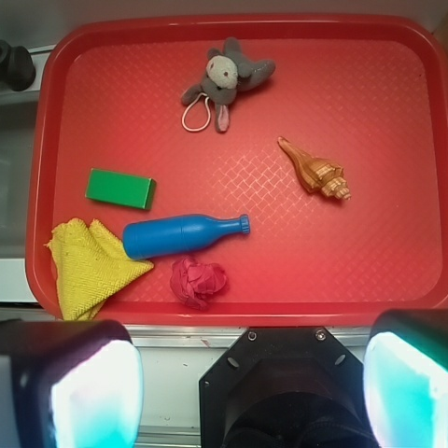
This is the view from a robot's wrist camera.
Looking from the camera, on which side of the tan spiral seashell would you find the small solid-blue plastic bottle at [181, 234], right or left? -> left
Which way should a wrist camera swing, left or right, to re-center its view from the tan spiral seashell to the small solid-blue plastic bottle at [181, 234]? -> left
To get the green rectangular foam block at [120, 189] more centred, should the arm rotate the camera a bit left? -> yes
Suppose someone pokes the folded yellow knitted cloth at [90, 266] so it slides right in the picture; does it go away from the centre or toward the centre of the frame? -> toward the centre
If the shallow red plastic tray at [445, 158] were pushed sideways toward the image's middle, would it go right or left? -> left
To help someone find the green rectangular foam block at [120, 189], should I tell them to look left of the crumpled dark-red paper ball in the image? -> yes
